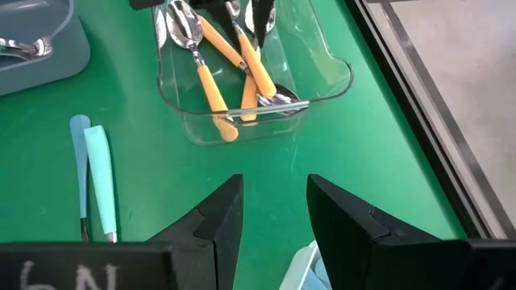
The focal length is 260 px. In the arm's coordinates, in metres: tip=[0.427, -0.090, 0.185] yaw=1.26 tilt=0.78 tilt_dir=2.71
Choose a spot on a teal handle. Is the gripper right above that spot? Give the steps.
Teal handle: at (97, 145)
Where the gripper would land: (244, 229)
Offset right in the image ~ -0.153 m
Offset up in the image ~ 0.076 m
Image right, in the arm's axes = (cos(yaw), sin(yaw)) = (cos(1.26), sin(1.26)) = (0.306, 0.952)
Image up, in the arm's axes = (-sin(yaw), cos(yaw)) = (-0.952, 0.306)
Move = offset right * image right + offset up * image up = -0.153 * (0.306, 0.952) + 0.076 * (-0.952, 0.306) = (-0.119, -0.122) m
New position = tip + move = (0.427, -0.090) + (-0.119, -0.122) = (0.308, -0.212) m
Distance to move = sqrt((-0.119)**2 + (-0.122)**2) = 0.170 m
Lined up (within 0.02 m)? 0.170 >= 0.02, so no
